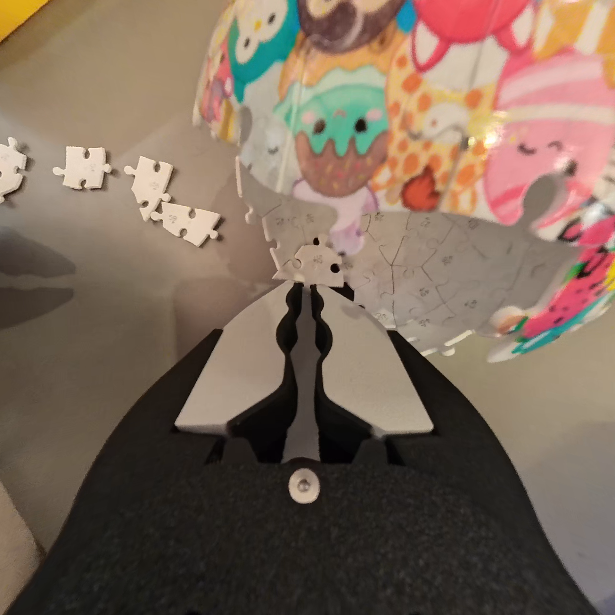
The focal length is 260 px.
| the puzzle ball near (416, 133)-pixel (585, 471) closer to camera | the puzzle ball near (416, 133) |
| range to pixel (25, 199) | 18.1 cm |
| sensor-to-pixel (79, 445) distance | 17.8 cm |
